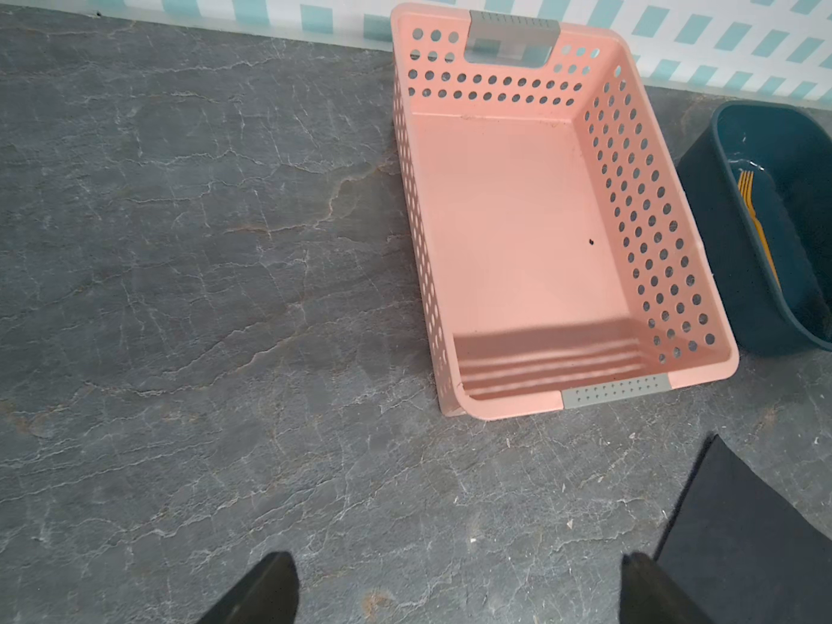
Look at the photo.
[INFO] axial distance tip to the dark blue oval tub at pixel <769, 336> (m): 0.260
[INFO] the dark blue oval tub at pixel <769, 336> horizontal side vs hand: right
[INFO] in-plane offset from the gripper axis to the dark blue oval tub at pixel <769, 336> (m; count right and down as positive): (0.286, 0.065)
